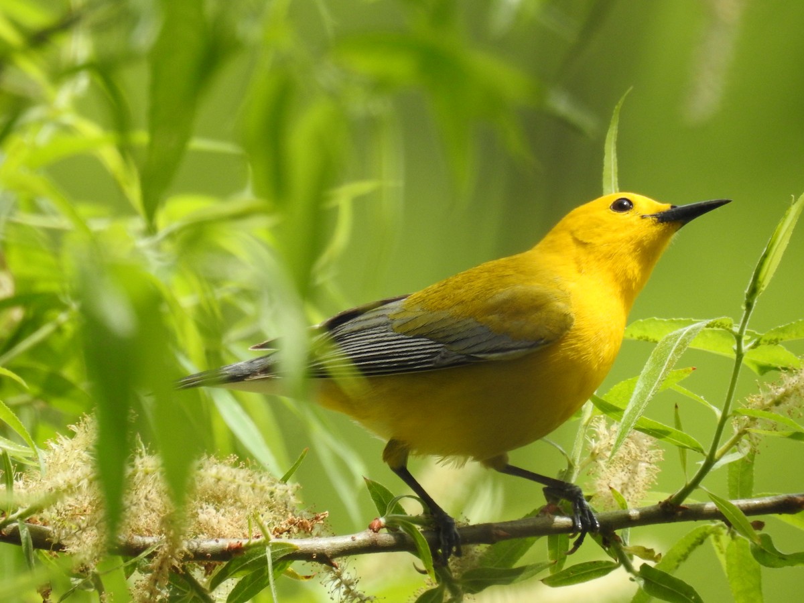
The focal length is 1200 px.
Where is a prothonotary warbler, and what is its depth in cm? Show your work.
Position in the image: (490, 346)
Edge pixels: (180, 386), (727, 201)
Apparent size = √((727 − 180)² + (386 − 201)²) = 577 px
Real size ≈ 14.8 cm
Distance from the camera = focal length × real size ÷ apparent size = 1200 × 14.8 ÷ 577 = 30.8 cm
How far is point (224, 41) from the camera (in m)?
0.19
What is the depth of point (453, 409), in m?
0.30
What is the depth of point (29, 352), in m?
0.27
